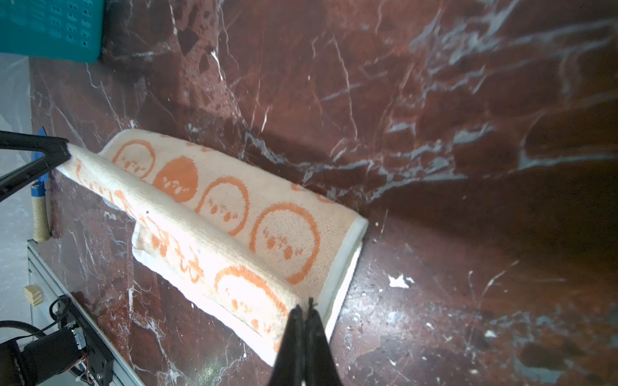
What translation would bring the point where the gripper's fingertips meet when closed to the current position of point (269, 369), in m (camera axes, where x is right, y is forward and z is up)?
(-0.028, 0.109, -0.102)

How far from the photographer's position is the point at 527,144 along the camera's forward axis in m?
0.109

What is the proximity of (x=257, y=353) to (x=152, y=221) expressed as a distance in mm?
150

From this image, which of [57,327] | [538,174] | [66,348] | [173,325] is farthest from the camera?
[57,327]

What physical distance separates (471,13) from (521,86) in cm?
4.4

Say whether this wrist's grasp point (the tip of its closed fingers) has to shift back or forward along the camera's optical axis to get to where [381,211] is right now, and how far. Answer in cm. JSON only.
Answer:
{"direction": "forward", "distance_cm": 5.0}

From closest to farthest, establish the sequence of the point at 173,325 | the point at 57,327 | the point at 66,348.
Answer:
the point at 173,325 → the point at 66,348 → the point at 57,327

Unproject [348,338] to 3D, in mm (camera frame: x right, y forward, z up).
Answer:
(36, 163, -101)

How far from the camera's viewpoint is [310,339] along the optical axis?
7.3 cm

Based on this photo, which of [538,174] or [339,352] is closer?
[538,174]

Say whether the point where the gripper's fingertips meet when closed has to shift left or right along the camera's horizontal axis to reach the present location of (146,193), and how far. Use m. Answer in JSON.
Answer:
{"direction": "left", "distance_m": 0.115}

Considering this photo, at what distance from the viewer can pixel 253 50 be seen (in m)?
0.178

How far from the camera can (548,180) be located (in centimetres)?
10.6

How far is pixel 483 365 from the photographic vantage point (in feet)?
0.413

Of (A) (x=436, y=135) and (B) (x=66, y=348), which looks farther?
(B) (x=66, y=348)

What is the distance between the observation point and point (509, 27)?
10.7cm

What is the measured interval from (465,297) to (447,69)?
0.399 feet

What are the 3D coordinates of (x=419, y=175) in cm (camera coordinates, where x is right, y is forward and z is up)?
(7.2, 13.2, 1.1)

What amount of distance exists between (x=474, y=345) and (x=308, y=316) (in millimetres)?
114

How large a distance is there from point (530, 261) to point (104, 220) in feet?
1.542

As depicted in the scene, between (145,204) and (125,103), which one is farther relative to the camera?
(125,103)

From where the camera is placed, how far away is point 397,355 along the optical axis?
148 mm

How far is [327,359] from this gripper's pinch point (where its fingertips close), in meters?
0.030

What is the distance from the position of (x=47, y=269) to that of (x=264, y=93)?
2.153ft

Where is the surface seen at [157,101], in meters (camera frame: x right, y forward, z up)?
(-0.160, 0.243, 0.097)

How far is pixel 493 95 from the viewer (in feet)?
0.369

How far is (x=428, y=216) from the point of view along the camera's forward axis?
13.2 centimetres
